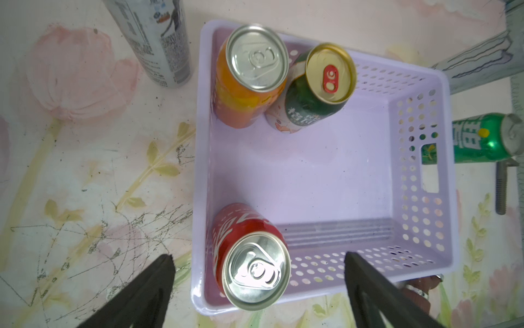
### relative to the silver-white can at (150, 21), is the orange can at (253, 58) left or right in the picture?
right

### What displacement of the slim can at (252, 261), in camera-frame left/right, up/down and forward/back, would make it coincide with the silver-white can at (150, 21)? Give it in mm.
left by 74 / up by 167 / back by 7

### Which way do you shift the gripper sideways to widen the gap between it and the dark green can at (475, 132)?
left

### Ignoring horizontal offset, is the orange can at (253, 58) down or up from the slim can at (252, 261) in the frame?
up

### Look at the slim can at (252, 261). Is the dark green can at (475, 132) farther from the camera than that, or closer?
farther

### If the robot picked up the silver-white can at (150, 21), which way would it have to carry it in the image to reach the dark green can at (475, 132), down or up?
down

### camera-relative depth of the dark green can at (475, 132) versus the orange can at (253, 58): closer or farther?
farther

